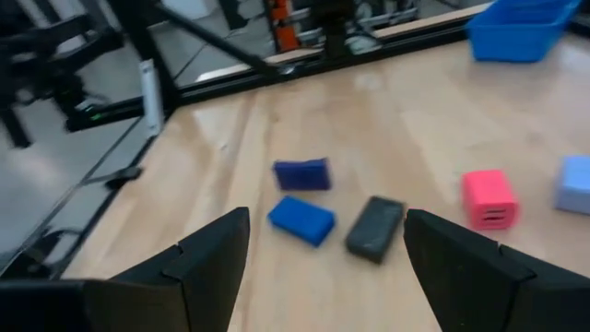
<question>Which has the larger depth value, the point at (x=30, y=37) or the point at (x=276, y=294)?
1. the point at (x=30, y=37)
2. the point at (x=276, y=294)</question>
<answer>1</answer>
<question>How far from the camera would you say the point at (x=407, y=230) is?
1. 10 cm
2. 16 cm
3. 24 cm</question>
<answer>1</answer>
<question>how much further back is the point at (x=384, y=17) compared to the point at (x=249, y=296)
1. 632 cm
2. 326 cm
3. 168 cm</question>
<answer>3</answer>
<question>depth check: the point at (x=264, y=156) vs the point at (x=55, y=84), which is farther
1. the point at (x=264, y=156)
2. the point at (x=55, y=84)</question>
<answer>2</answer>
